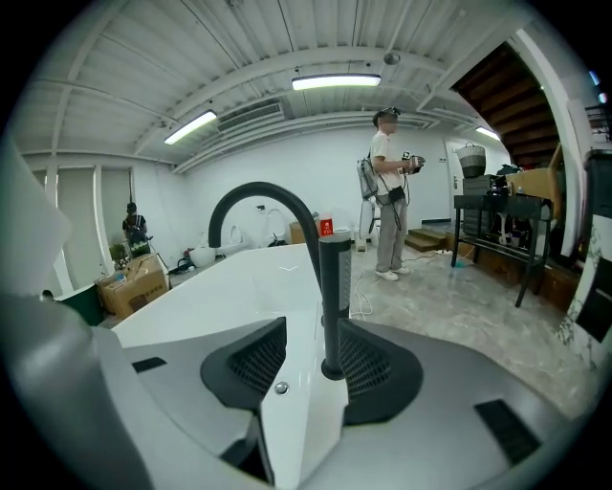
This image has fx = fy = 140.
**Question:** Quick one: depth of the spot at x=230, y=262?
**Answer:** Roughly 1.15 m from the viewpoint.

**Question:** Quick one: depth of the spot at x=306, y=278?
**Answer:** Roughly 1.29 m from the viewpoint.

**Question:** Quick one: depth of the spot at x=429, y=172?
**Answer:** Roughly 3.18 m from the viewpoint.

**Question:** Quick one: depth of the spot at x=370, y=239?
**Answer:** Roughly 3.67 m from the viewpoint.

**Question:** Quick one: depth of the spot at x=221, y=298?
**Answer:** Roughly 0.93 m from the viewpoint.

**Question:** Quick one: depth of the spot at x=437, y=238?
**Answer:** Roughly 2.52 m from the viewpoint.

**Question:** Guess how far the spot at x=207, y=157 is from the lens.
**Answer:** I'd estimate 3.40 m.

